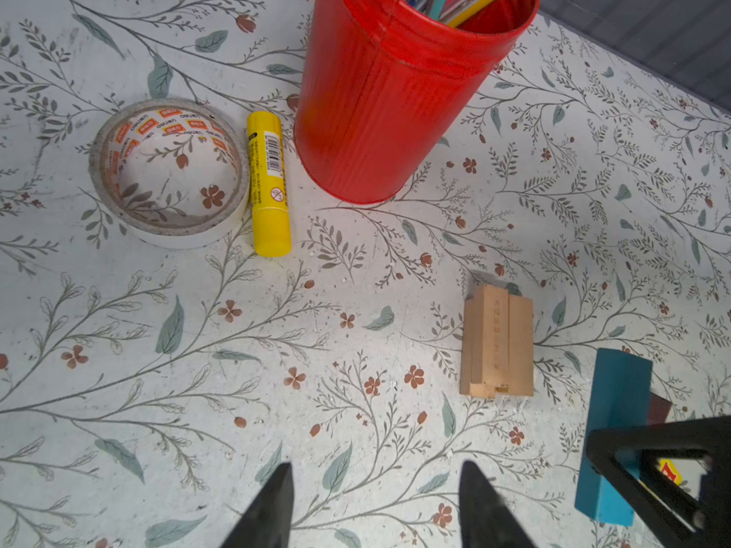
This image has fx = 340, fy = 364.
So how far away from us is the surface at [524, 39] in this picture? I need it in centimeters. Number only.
42
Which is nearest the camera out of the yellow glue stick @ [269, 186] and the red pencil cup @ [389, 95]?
red pencil cup
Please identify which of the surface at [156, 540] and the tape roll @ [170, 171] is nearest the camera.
surface at [156, 540]
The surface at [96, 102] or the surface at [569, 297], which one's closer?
surface at [96, 102]
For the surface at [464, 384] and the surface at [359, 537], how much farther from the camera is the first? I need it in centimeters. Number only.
4
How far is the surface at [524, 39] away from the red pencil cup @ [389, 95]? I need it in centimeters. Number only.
34
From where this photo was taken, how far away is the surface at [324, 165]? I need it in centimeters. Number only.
26
